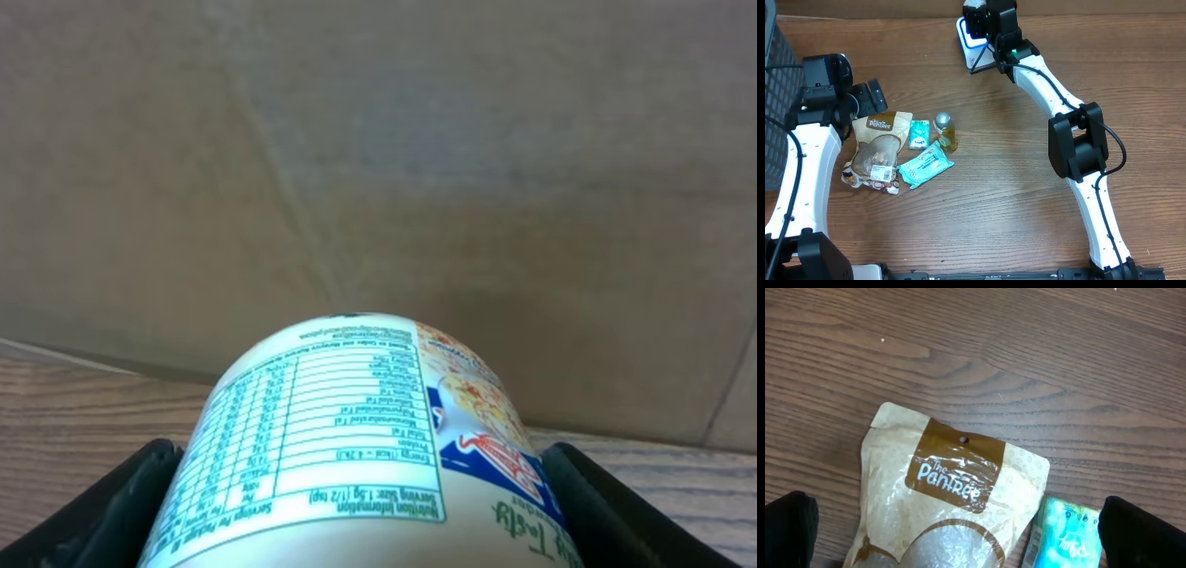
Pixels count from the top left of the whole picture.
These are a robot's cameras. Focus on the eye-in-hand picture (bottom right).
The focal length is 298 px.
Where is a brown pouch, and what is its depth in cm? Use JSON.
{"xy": [940, 500], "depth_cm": 22.6}
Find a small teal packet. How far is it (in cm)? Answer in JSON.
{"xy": [1064, 533], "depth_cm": 23.1}
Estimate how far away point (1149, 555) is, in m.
0.072
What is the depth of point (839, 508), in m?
0.243
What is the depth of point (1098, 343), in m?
0.291
